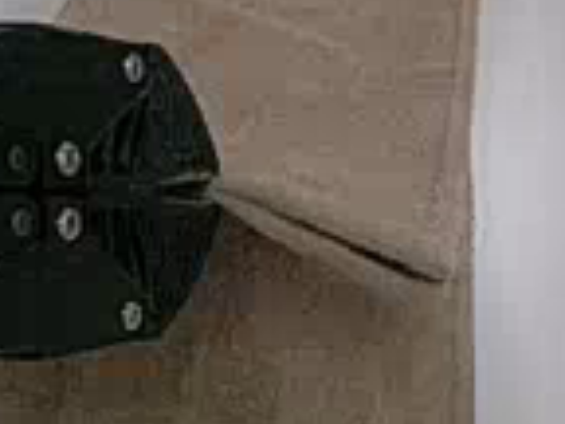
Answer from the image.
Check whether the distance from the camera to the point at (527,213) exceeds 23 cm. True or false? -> True.
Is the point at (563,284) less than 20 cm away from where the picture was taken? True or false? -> False.
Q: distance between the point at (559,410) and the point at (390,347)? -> 7.5 cm.
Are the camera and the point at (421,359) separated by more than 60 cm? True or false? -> False.
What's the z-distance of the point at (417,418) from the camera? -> 28.4 cm.
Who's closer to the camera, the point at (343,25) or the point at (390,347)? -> The point at (390,347).
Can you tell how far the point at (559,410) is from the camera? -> 31.3 cm.
